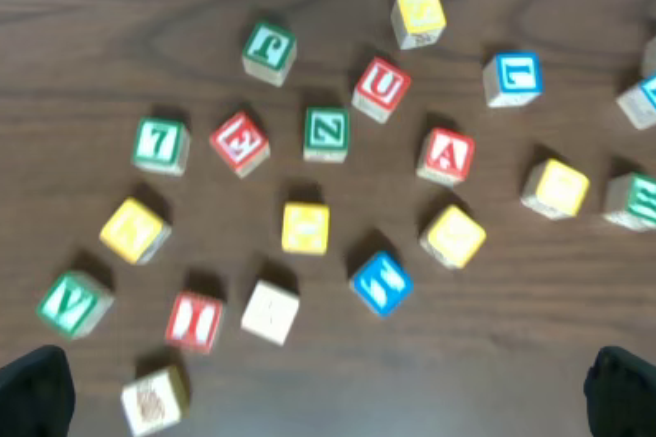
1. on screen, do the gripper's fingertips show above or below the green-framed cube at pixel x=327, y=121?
Below
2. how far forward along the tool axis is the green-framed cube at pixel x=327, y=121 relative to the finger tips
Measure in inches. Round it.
11 inches
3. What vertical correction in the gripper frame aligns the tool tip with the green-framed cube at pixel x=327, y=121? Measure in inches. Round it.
Down by 2 inches
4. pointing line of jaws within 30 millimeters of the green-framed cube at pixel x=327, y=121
Nope
